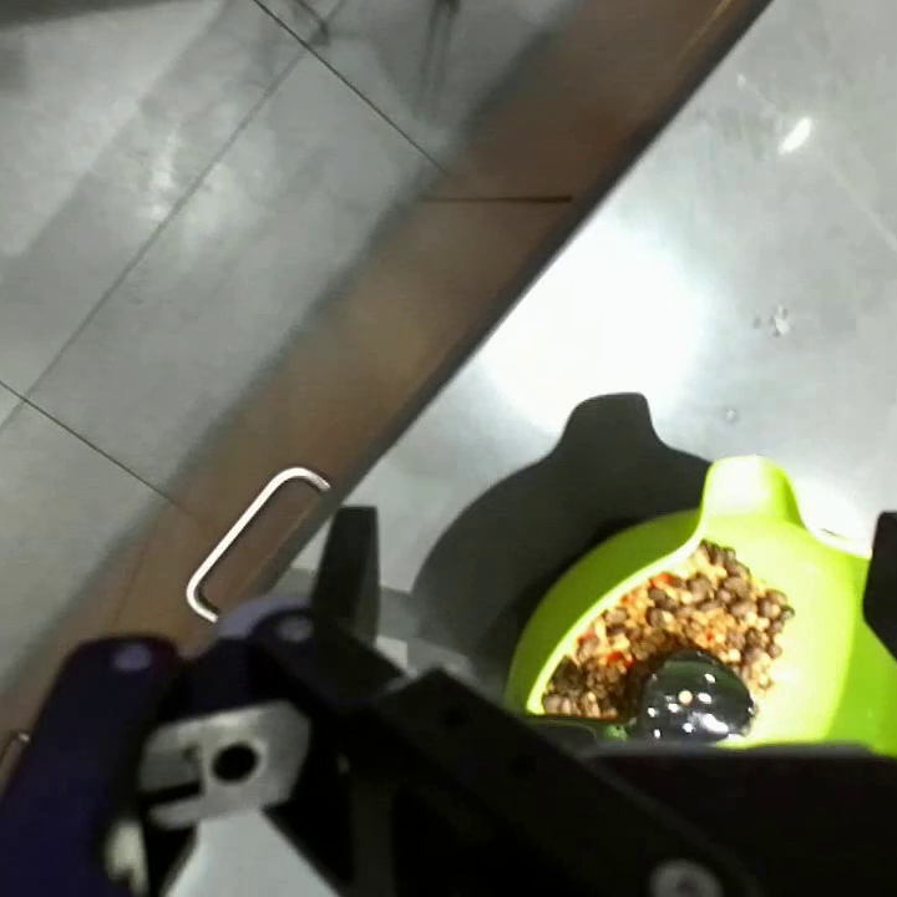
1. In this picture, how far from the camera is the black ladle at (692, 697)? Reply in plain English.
Roughly 16.0 inches from the viewpoint.
